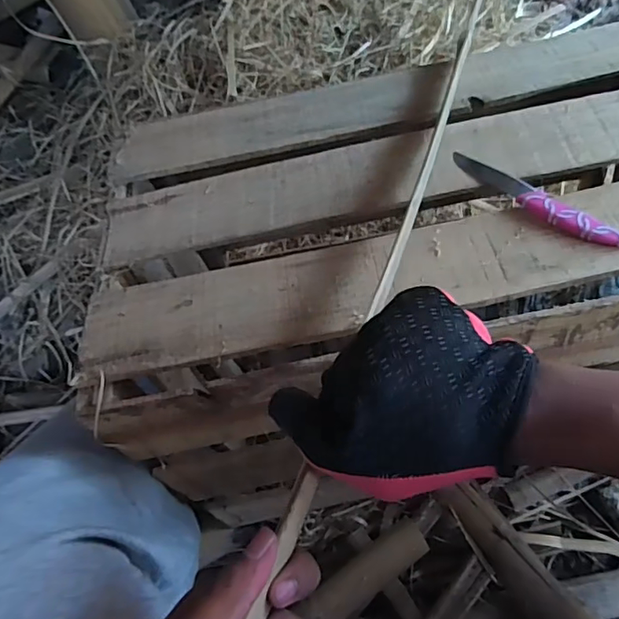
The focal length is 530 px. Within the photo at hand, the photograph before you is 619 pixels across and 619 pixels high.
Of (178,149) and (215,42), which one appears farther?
(215,42)

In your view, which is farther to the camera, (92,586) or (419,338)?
(92,586)

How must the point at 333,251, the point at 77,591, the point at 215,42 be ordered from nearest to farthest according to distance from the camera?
1. the point at 77,591
2. the point at 333,251
3. the point at 215,42

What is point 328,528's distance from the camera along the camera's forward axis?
691 millimetres

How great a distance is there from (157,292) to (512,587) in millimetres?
507

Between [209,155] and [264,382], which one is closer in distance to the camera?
[264,382]

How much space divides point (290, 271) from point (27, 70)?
112.3cm

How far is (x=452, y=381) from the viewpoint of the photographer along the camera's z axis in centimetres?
24.1

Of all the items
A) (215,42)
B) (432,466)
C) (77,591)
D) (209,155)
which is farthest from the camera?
(215,42)

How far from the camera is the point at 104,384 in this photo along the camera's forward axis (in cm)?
43.1

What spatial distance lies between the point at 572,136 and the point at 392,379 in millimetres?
365

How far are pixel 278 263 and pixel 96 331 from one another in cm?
15.8

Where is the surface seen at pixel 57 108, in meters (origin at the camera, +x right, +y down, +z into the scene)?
(-0.491, -0.398, 1.186)

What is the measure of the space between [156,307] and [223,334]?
0.240 ft

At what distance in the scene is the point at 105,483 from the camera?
0.454 metres

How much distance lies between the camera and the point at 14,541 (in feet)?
1.092

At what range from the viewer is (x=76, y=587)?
325mm

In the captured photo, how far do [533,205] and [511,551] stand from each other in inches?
16.14

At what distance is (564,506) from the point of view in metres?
0.654

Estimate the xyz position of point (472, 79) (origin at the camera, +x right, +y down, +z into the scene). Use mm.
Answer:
(175, -238, 546)

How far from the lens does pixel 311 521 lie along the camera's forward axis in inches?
27.14

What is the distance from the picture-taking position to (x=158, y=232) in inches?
20.27

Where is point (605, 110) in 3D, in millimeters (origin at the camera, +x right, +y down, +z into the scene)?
(285, -189, 478)
